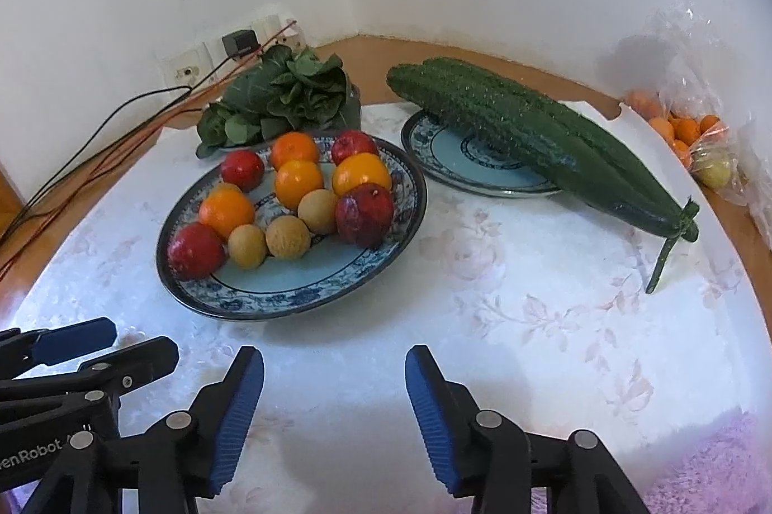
[request] The red apple seen at (364, 211) — how wide is it in reality? Use a full sentence.
[reply] Width-wise, the red apple seen at (364, 211) comes in at 0.030 m.
[request] Report the depth value at the blue patterned plate seen at (451, 156). Use a full sentence.
[reply] Looking through the camera, the blue patterned plate seen at (451, 156) is about 0.237 m away.
[request] depth of the long green gourd seen at (520, 123)
Use a full sentence.
[reply] From the viewpoint of this photo, the long green gourd seen at (520, 123) is 0.176 m away.
[request] what is distance between the blue patterned plate seen at (451, 156) and the red apple seen at (364, 211)
Use a full sentence.
[reply] The estimated distance from the red apple seen at (364, 211) to the blue patterned plate seen at (451, 156) is 0.113 m.
